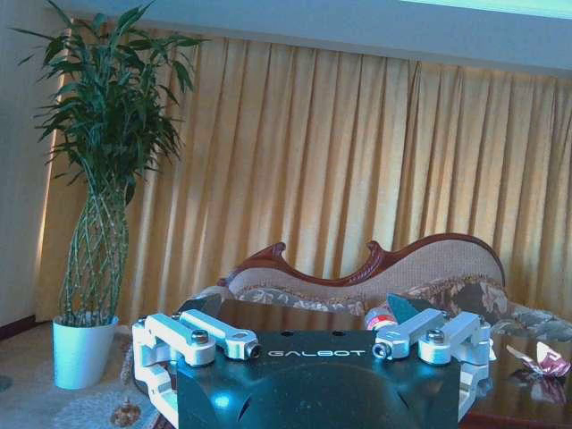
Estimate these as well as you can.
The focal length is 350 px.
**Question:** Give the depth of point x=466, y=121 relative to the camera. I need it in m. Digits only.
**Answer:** 2.689

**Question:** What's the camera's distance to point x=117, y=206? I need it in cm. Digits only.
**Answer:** 203.8

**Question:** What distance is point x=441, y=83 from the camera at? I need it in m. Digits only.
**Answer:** 2.690

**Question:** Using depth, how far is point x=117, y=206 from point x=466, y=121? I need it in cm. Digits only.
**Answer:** 253.7

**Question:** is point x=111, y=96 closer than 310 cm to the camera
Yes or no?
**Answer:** yes

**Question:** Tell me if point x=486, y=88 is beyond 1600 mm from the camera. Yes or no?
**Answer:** yes

